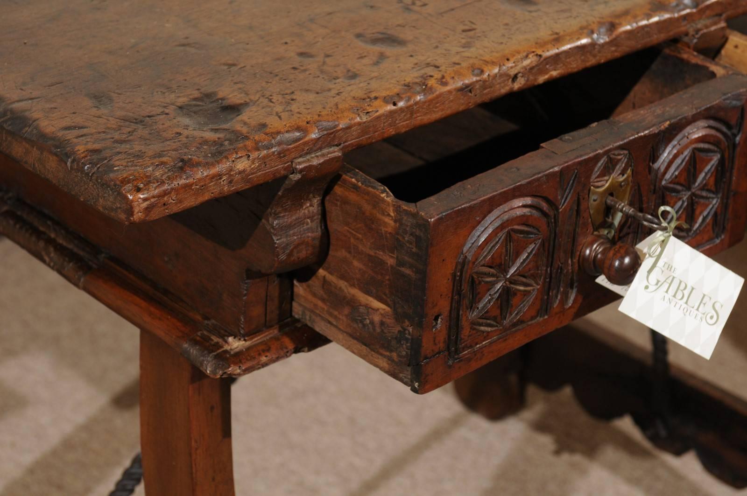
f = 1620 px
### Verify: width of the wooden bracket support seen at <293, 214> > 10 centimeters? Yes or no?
no

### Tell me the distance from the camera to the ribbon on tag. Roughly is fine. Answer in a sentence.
Seen from the camera, the ribbon on tag lies at a depth of 109 centimeters.

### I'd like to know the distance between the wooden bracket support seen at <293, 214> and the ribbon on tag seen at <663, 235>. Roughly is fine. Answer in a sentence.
The vector from the wooden bracket support seen at <293, 214> to the ribbon on tag seen at <663, 235> has a length of 25 centimeters.

